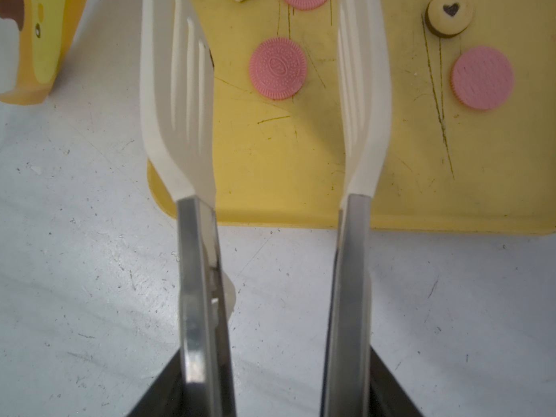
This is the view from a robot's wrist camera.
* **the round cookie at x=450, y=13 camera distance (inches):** 8
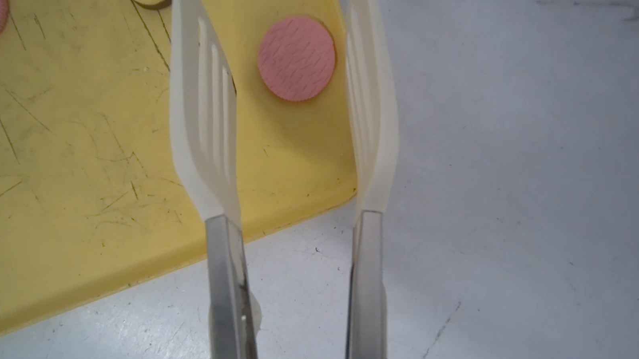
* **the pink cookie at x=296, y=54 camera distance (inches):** 6
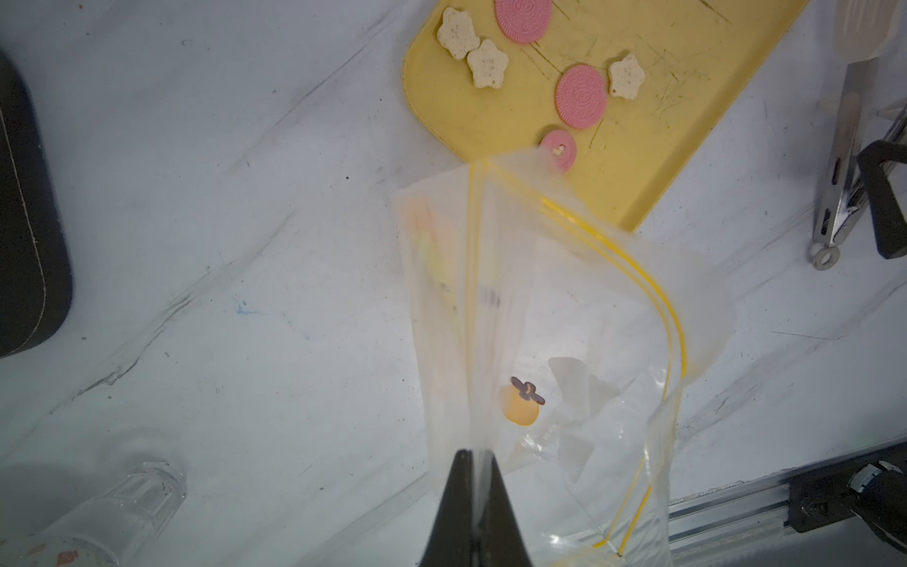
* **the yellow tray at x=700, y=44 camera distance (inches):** 10
